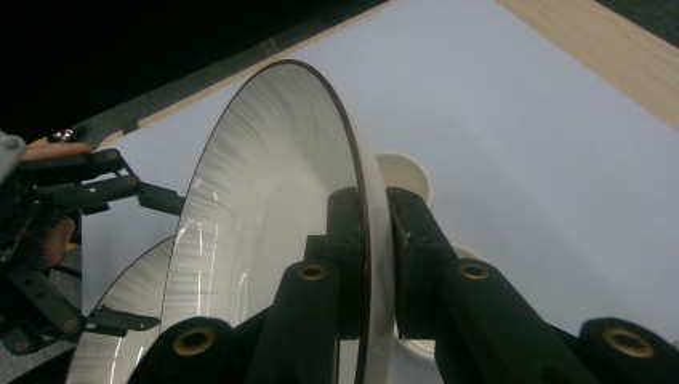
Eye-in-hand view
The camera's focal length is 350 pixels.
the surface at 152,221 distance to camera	333 millimetres
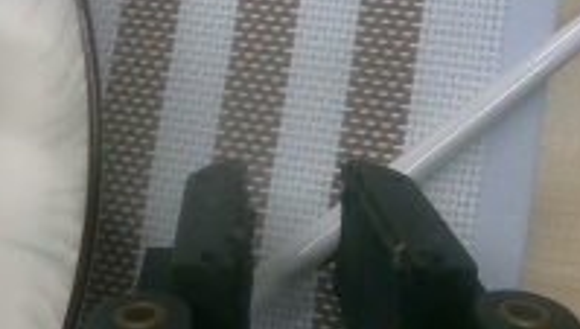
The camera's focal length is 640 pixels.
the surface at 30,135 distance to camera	109 millimetres
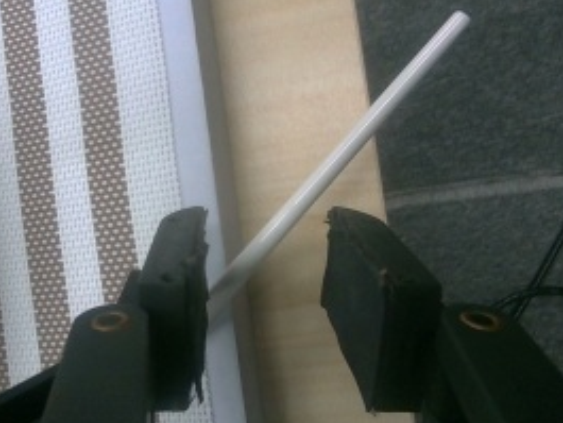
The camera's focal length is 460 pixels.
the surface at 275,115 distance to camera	134 millimetres
